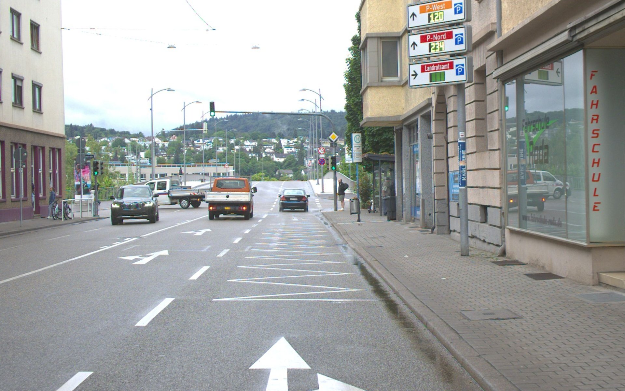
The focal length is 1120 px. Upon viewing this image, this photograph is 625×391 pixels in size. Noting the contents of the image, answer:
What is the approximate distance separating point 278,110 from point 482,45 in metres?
41.4

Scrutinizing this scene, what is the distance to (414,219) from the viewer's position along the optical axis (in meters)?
39.0

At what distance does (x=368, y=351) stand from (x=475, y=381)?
75.1 inches

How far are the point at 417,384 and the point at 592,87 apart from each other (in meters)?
6.47

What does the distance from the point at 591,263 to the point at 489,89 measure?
8824 millimetres

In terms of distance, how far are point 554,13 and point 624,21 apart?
4.51 meters

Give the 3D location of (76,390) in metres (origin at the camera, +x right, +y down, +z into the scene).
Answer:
(-1.85, 1.56, 8.83)

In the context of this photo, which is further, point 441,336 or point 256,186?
point 256,186

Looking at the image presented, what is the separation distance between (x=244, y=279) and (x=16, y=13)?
36058 mm

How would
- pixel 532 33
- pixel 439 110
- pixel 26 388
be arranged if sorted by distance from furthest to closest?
pixel 439 110, pixel 532 33, pixel 26 388

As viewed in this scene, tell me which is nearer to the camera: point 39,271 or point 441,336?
point 441,336

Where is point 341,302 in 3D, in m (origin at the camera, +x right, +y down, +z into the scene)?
(0.43, 1.51, 15.35)

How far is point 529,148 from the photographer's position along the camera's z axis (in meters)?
21.0

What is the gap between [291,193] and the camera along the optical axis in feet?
211

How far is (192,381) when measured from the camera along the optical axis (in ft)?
30.3

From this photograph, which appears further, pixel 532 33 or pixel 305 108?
pixel 305 108

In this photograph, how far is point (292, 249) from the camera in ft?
89.6

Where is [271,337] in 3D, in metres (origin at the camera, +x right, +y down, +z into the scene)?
(-0.41, 1.55, 11.95)

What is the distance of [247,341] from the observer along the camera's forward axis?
38.1 feet

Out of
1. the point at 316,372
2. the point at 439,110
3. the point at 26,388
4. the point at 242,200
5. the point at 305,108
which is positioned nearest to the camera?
the point at 26,388

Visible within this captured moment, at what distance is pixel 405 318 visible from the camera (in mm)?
13406

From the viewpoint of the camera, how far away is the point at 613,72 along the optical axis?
569 inches

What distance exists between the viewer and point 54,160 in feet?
192
